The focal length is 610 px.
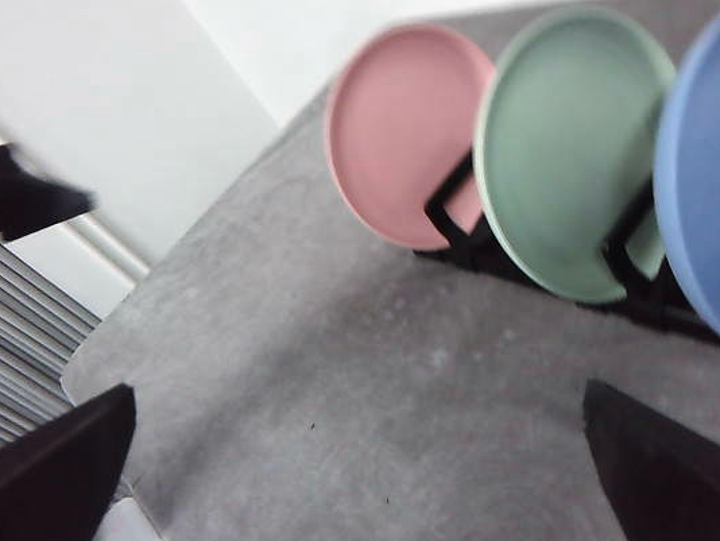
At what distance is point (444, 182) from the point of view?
536 millimetres

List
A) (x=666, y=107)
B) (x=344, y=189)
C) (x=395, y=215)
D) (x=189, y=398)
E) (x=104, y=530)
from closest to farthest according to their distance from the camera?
(x=666, y=107), (x=344, y=189), (x=395, y=215), (x=104, y=530), (x=189, y=398)

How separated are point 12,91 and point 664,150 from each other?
1.42m

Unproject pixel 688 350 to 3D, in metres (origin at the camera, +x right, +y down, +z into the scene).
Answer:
(0.214, 0.052, 0.401)

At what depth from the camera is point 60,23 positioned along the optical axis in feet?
4.44

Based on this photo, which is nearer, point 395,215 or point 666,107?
point 666,107

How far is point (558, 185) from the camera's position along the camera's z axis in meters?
0.42

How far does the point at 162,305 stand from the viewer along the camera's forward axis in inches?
32.55

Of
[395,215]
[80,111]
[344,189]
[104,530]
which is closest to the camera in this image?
[344,189]

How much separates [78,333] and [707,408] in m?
1.50

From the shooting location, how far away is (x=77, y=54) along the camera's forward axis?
4.561ft

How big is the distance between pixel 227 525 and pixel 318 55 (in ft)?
3.41

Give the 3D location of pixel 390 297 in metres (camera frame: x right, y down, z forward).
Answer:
(0.030, 0.026, 0.591)

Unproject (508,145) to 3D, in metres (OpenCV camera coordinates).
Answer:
(0.096, -0.081, 0.392)

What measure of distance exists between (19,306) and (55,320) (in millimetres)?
91

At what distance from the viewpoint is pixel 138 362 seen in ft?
2.51

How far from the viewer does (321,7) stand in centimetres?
116.2

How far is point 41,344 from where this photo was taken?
1.50 metres

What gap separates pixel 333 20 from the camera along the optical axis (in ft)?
3.83

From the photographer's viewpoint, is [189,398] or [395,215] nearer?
[395,215]

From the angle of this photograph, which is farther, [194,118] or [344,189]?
[194,118]

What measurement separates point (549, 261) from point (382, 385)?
0.629 ft

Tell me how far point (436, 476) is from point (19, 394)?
1.38 meters
